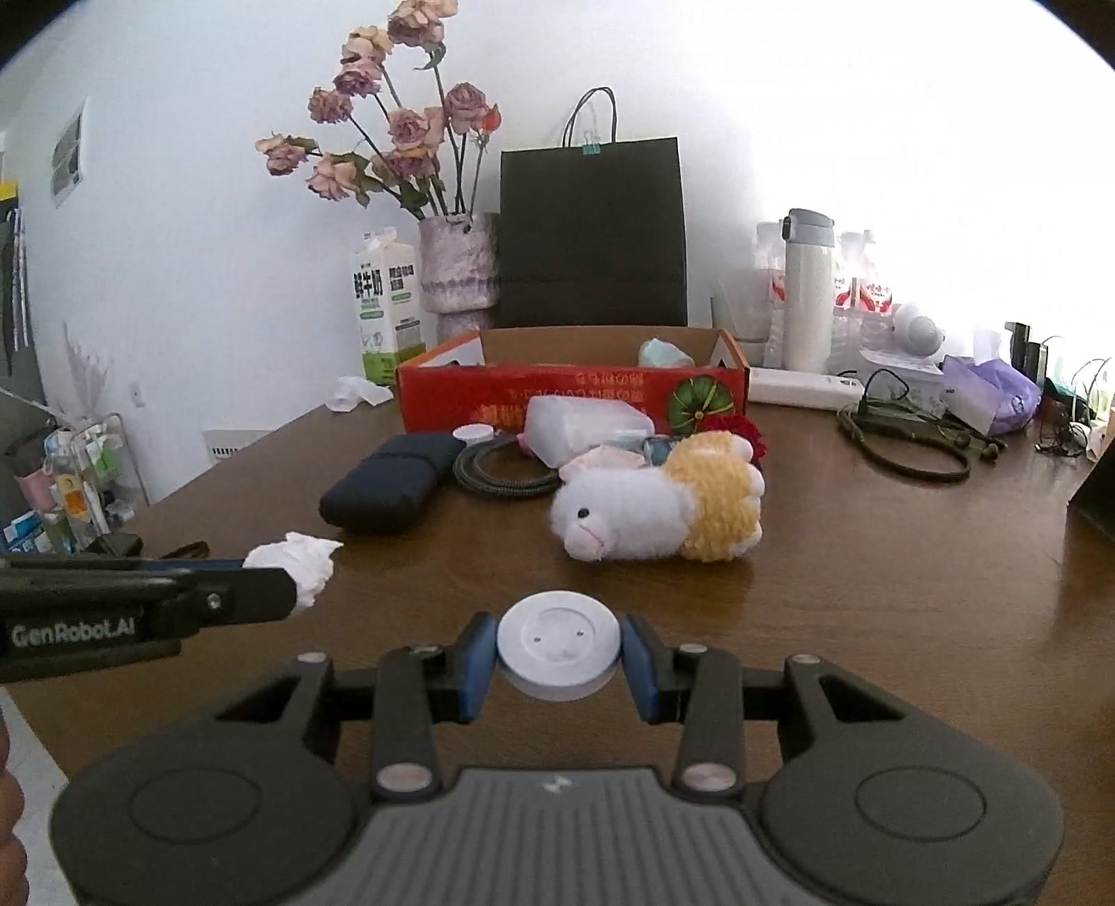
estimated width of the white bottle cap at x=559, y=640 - 2.9 cm
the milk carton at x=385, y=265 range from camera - 64.3 cm
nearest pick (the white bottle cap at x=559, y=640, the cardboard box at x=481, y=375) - the white bottle cap
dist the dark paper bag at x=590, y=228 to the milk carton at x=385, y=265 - 28.8 cm
